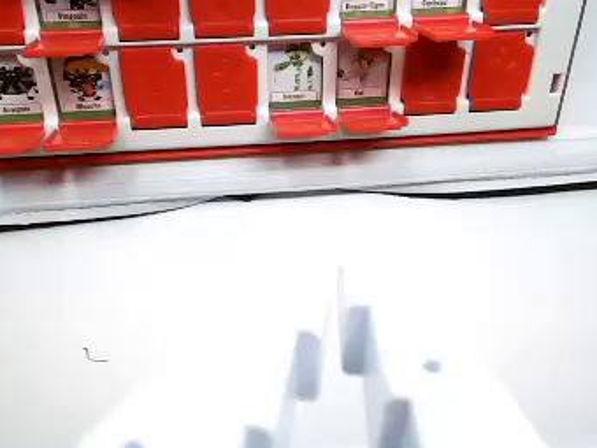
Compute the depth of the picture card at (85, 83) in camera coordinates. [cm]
approx. 26.8 centimetres
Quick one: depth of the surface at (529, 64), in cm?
approx. 28.8 centimetres
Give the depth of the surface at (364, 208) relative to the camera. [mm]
approx. 309 millimetres
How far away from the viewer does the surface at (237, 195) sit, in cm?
approx. 30.2 centimetres
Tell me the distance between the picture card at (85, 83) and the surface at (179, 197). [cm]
approx. 6.7 centimetres
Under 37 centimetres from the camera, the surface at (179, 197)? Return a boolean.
true
